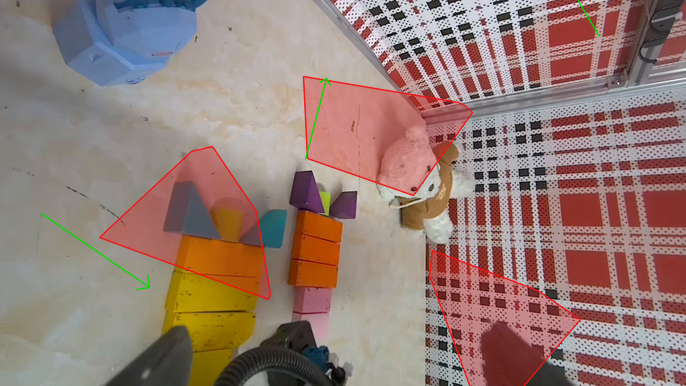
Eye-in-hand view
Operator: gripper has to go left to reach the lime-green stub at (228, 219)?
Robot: Yes
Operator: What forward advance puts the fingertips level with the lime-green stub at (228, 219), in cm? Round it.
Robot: 20
